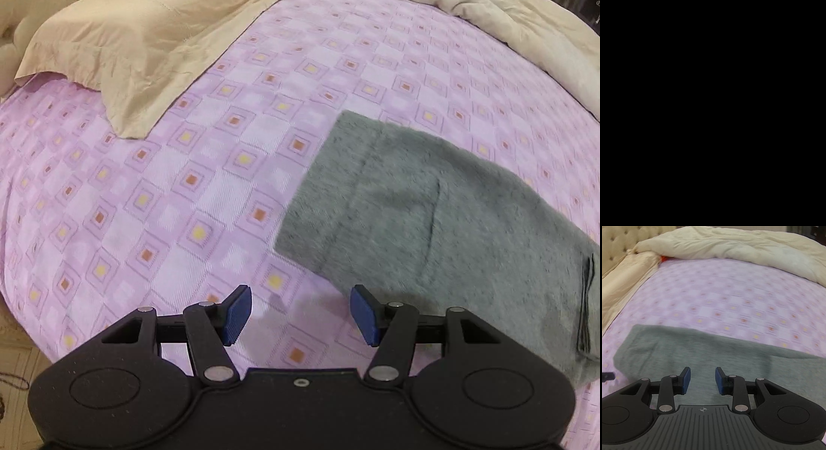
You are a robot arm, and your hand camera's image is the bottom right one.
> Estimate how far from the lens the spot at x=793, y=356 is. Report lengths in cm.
Around 23.9 cm.
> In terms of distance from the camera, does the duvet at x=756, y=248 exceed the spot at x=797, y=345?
Yes
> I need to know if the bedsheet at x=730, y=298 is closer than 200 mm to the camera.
No
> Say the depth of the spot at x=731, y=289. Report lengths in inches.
It's about 16.0 in away.
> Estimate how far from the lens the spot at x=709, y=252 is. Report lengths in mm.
The camera is 578 mm from the spot at x=709, y=252.
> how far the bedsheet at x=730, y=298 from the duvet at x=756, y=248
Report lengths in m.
Just about 0.447 m.
